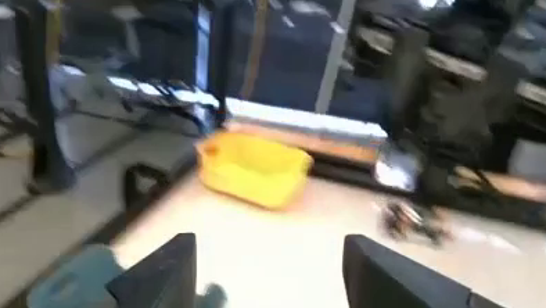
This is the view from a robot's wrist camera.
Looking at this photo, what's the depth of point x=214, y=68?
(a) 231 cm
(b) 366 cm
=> (a) 231 cm
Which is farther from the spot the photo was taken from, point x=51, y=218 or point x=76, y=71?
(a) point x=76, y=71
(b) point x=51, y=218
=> (a) point x=76, y=71
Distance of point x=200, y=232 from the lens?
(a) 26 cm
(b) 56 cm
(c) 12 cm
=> (b) 56 cm
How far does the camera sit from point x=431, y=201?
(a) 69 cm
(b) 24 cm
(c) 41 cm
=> (a) 69 cm
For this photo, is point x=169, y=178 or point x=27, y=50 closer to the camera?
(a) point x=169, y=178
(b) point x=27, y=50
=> (a) point x=169, y=178
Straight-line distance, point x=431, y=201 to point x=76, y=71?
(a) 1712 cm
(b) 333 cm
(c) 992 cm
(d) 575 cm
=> (b) 333 cm
